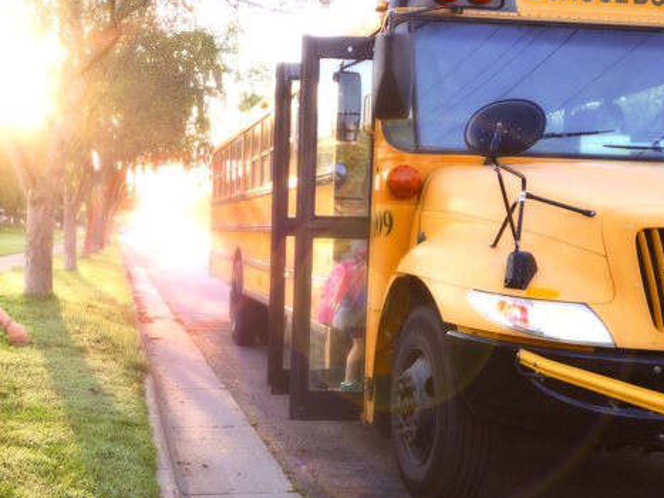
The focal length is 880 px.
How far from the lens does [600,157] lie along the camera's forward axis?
4776 mm

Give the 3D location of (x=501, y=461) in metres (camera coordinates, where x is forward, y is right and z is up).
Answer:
(5.72, 1.10, -1.38)

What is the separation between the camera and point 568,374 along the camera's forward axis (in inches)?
138

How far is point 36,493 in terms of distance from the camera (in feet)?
13.2

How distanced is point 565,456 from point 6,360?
15.3ft

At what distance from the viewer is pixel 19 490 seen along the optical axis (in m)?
4.01

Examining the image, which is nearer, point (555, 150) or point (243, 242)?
point (555, 150)

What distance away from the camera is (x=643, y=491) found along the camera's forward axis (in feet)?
17.3

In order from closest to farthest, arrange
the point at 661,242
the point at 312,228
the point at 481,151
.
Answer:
the point at 661,242 → the point at 481,151 → the point at 312,228

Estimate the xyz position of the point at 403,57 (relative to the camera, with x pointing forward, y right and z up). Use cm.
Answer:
(441, 35, 95)

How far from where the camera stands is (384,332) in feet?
16.5

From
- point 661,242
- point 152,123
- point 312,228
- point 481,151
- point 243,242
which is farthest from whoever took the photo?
point 152,123

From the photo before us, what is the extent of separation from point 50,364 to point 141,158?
23.1 metres

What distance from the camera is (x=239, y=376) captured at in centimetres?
883

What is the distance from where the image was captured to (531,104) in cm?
451

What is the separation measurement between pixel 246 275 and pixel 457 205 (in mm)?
6230

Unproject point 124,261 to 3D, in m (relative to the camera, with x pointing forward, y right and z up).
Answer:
(34.68, -8.31, -0.48)

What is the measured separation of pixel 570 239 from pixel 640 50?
170 centimetres

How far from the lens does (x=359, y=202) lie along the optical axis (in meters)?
5.39

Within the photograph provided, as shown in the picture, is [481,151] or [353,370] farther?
[353,370]

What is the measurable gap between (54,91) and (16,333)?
32.3 feet

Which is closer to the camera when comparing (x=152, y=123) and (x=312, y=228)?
(x=312, y=228)

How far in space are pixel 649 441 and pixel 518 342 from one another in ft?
2.24
